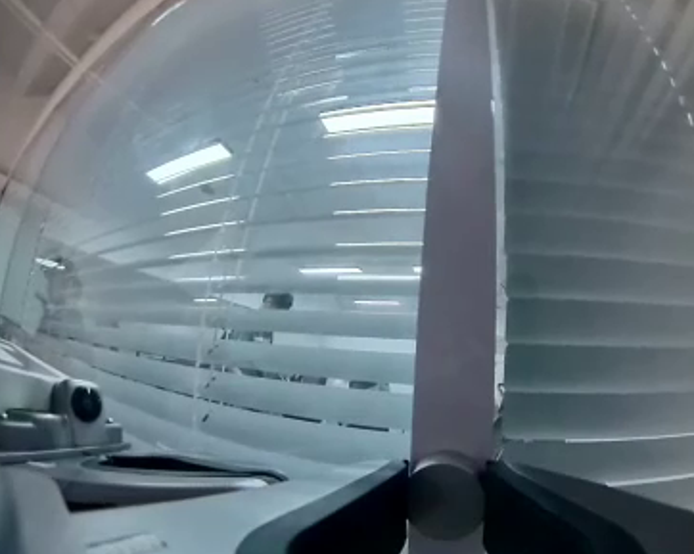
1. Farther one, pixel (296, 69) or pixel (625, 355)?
Pixel (296, 69)
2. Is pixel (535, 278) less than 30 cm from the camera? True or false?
True
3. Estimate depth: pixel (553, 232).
About 12.6 cm
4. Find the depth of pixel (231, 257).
About 24.0 cm
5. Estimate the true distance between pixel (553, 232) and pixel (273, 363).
About 18.5 cm
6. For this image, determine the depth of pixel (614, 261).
About 10.7 cm
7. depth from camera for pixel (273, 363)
About 18.8 cm
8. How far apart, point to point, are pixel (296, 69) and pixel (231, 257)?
About 21.0 cm
